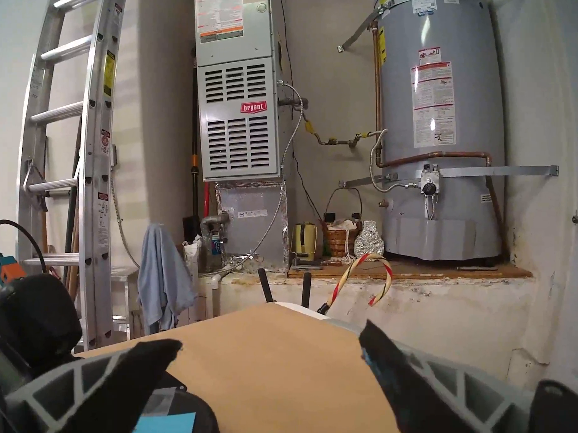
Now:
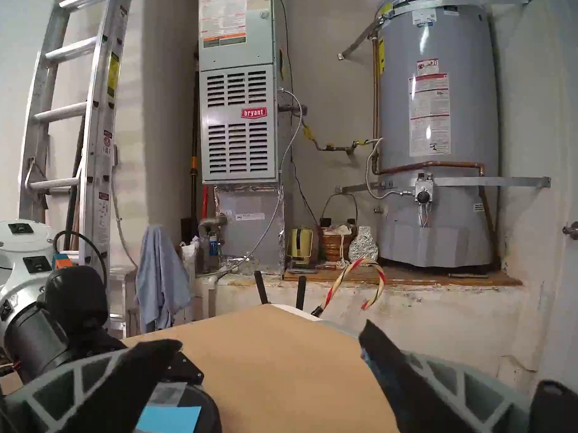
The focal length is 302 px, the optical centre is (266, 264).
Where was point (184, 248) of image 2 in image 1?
[187, 247]
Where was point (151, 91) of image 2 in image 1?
[149, 89]
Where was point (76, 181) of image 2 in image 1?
[75, 182]
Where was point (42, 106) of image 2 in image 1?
[39, 107]
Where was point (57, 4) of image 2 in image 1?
[52, 5]
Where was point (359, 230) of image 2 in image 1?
[364, 224]
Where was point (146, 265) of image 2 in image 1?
[148, 265]
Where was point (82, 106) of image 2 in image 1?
[79, 106]
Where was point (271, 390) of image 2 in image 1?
[276, 397]
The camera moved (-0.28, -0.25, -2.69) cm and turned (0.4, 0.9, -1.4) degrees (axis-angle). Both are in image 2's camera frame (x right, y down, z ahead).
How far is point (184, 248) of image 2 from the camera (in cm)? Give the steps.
In image 1: (187, 247)
Lens distortion: small
With the camera's turn undone = (187, 247) rotated by (-0.4, -0.9, 1.4) degrees = (182, 247)
Shift in x = 182 − 184 = -2 px, too small to triangulate
Depth ≈ 153.0 cm
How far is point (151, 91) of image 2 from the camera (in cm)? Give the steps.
In image 1: (149, 89)
Lens distortion: too large to triangulate
Depth ≈ 140.8 cm
